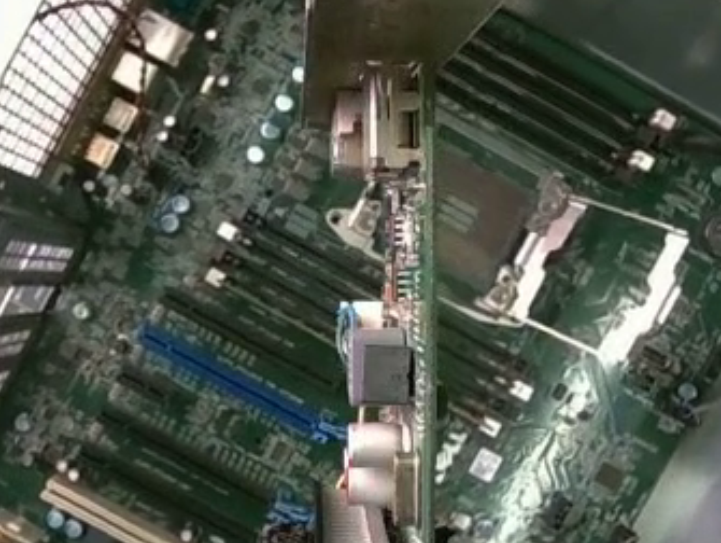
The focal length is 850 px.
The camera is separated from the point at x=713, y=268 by 40 cm.
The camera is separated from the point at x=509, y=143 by 40 cm.
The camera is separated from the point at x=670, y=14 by 33 cm.
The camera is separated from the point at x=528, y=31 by 40 cm.
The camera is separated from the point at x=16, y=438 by 38 cm.
